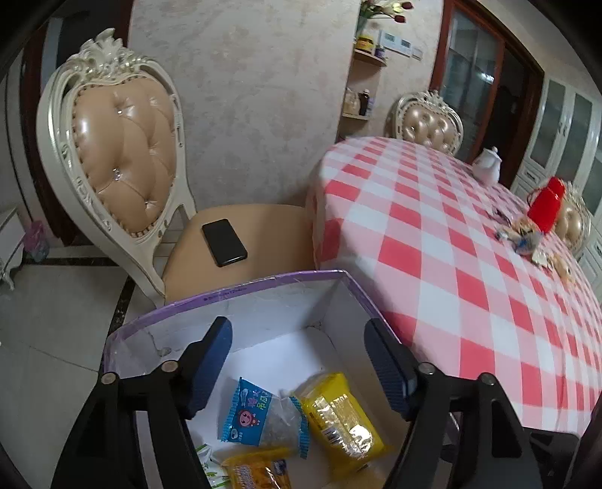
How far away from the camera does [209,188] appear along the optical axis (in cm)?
115.2

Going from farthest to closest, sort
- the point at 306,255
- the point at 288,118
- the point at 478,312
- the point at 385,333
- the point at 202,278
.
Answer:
the point at 288,118 → the point at 306,255 → the point at 202,278 → the point at 478,312 → the point at 385,333

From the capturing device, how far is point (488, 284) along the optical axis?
25.6 centimetres

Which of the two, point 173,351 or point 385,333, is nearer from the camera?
point 385,333

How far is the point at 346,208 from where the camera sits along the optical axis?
33.4 centimetres

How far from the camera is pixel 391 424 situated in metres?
0.21

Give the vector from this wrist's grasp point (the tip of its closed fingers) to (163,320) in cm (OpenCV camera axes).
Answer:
(-12.3, 2.1, 5.3)

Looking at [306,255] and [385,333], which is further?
[306,255]

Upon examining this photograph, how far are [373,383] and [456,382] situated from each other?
7.97 inches

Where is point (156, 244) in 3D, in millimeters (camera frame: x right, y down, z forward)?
(-388, -43, 556)

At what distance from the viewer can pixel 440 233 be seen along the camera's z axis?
0.33 m

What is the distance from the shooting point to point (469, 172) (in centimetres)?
80.8

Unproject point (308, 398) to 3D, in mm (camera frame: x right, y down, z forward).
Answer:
(12, 151, 221)

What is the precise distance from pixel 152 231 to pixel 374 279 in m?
0.56

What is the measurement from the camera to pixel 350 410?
21.6 centimetres

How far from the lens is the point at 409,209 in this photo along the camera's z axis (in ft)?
1.21

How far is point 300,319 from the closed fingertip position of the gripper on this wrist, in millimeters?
159

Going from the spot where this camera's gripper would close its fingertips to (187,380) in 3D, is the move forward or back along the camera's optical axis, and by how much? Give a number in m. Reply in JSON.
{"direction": "back", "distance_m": 0.064}

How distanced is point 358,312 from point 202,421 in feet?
0.72

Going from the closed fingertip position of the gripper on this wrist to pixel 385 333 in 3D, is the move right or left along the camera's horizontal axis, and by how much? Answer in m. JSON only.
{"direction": "right", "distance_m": 0.040}

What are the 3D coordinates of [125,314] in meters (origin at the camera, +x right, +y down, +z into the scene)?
(-0.888, 0.283, 0.932)

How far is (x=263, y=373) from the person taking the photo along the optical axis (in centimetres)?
26.2

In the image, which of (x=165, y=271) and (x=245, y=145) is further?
(x=245, y=145)

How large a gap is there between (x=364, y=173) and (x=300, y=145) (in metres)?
0.72

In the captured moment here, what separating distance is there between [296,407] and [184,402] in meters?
0.20

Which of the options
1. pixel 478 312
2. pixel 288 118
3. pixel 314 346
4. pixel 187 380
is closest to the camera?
pixel 187 380

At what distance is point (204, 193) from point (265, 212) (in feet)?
2.06
